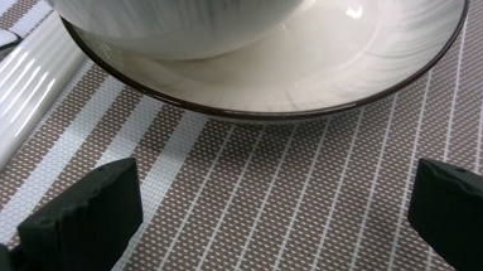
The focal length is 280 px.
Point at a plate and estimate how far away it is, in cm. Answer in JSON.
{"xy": [351, 48], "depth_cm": 13.1}
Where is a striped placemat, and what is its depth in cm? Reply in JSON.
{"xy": [276, 199], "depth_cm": 10.9}
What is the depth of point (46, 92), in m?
0.126
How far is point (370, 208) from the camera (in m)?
0.108
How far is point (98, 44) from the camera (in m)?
0.103
